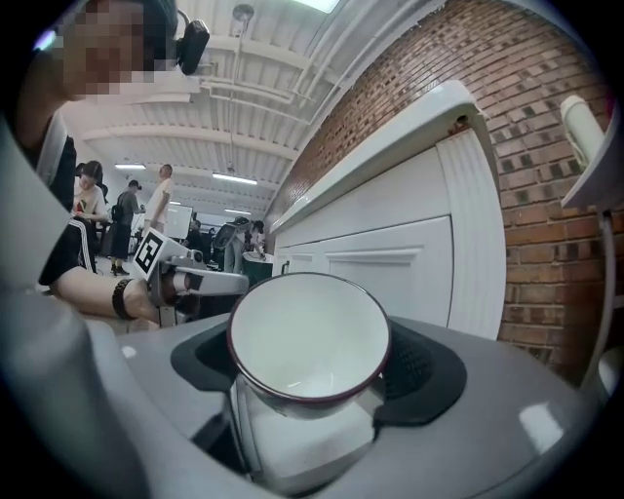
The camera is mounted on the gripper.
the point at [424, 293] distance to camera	14.2 cm.
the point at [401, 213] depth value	18.1 cm.
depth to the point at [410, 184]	16.7 cm.
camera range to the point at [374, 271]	21.7 cm.
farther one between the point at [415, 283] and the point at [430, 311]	The point at [415, 283].
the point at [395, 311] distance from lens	17.4 cm.
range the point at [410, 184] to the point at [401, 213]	4.2 cm.
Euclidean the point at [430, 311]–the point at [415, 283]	3.7 cm.
